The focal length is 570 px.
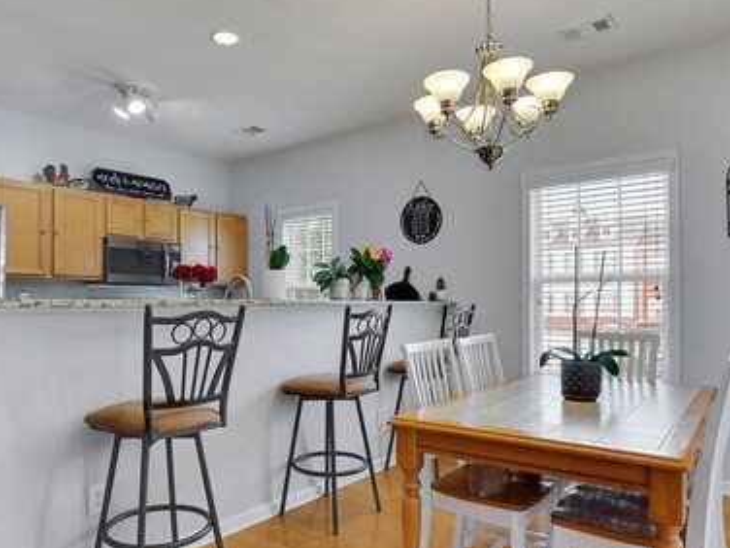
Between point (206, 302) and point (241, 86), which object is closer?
point (206, 302)

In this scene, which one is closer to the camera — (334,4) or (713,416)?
(713,416)

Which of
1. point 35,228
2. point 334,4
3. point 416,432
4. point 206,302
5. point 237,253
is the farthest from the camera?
point 237,253

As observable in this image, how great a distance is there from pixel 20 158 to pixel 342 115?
2676mm

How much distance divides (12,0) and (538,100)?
2665 millimetres

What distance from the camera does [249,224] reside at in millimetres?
6154

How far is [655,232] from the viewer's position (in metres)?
3.79

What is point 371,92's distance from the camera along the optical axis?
14.3 feet

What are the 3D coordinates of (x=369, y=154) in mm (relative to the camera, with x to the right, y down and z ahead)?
(27, -1055, 5213)

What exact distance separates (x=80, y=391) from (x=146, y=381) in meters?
0.47

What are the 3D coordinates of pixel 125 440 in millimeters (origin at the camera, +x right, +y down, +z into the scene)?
(-1004, 693, 2305)

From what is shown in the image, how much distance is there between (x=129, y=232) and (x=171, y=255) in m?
0.44

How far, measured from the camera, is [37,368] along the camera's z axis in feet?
6.66

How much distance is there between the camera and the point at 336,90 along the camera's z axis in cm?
431

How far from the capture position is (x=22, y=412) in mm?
1984

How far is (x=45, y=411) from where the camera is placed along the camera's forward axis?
6.73ft

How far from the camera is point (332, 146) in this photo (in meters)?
5.48

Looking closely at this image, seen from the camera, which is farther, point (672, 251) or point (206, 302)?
point (672, 251)

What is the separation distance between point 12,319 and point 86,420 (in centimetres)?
46

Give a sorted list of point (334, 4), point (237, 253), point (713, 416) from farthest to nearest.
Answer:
point (237, 253) > point (334, 4) > point (713, 416)

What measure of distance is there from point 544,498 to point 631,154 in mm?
2605

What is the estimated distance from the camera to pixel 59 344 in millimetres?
2101

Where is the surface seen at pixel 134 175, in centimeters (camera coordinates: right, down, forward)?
(-218, -92, 535)
